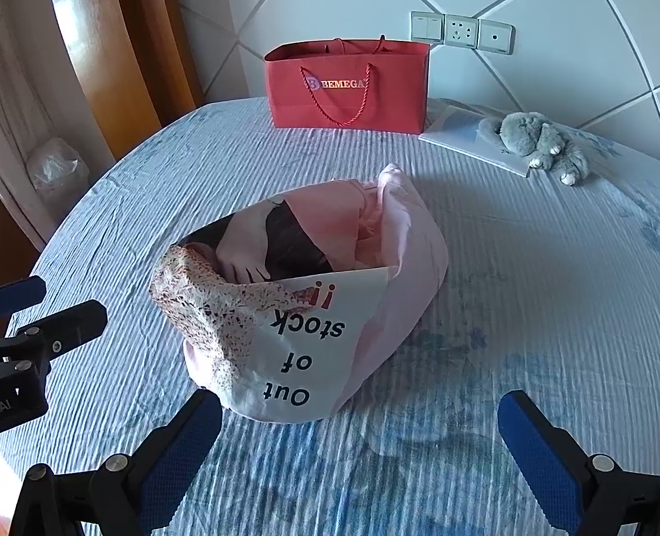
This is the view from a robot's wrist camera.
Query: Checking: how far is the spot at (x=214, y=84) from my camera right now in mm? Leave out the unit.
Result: 824
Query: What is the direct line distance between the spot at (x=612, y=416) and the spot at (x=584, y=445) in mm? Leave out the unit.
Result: 45
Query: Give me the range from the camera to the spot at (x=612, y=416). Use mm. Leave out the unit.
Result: 196
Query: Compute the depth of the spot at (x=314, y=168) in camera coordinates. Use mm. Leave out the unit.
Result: 458
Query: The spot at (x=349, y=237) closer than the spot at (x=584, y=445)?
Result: no
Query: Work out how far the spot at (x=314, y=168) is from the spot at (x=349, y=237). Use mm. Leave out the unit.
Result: 178
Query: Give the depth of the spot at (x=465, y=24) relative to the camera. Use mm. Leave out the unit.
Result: 559
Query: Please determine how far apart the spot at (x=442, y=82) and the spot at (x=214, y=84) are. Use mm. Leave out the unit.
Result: 627
